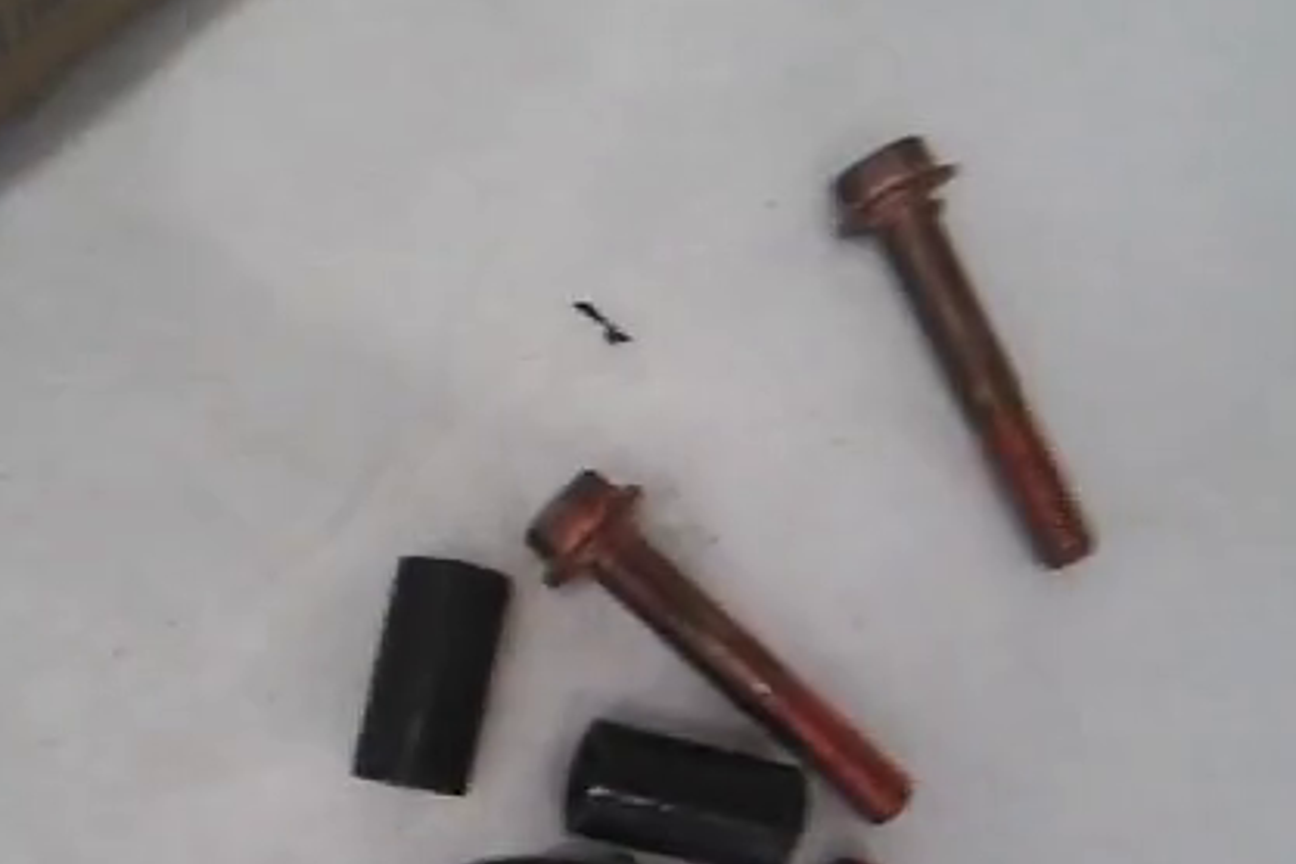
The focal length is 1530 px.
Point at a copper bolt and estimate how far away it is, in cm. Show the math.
Position in the image: (585, 529)
Edges: (550, 504), (866, 736)
Span in pixels = sqrt((866 - 550)**2 + (736 - 504)**2) = 392 px
True span ~ 5.9 cm
Distance = focal length * true span / span in pixels = 1530 * 5.9 / 392 = 23.0 cm
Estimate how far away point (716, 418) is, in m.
0.245
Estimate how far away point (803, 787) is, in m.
0.220
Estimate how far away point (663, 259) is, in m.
0.246
